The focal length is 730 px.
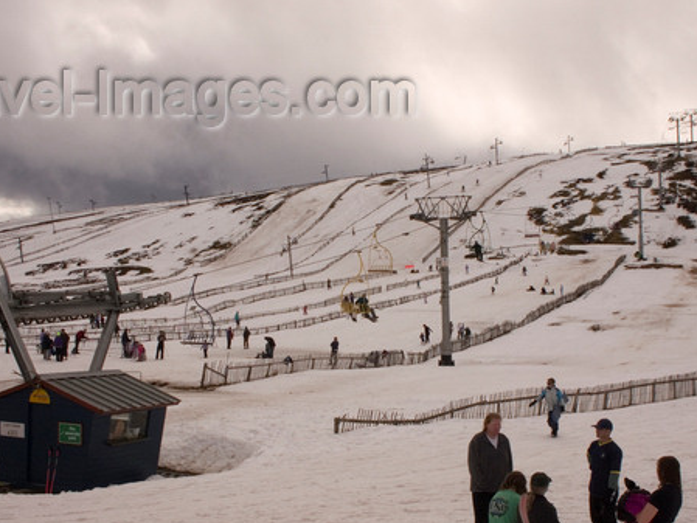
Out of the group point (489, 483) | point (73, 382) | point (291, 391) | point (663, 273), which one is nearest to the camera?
point (489, 483)

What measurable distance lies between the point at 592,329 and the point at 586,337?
2.25 metres

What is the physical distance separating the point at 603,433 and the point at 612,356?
28222mm

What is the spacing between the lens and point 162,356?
3894 centimetres

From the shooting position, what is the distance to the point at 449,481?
13.0m

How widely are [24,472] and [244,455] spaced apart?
5024mm

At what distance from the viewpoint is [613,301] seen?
166 feet

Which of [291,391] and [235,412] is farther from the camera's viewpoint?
[291,391]

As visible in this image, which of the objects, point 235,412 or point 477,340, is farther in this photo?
point 477,340

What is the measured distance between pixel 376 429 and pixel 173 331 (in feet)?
110

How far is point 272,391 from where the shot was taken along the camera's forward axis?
89.1ft

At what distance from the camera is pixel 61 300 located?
20769mm

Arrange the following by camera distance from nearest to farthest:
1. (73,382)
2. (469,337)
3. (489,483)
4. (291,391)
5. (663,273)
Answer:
(489,483)
(73,382)
(291,391)
(469,337)
(663,273)

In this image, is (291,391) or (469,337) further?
(469,337)

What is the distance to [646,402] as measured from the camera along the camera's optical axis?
2143cm

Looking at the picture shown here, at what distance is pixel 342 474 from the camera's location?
1422 cm

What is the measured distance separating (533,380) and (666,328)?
57.3 feet

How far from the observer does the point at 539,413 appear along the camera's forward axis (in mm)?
20044

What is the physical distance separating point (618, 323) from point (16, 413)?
120ft

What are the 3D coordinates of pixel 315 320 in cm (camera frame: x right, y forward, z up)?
(-220, 4917, -403)

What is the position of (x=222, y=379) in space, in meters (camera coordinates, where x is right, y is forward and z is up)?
(-5.32, 30.72, -5.01)

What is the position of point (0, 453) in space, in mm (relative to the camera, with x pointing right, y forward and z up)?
(-7625, 15950, -4234)

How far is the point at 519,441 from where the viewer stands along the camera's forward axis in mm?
16775
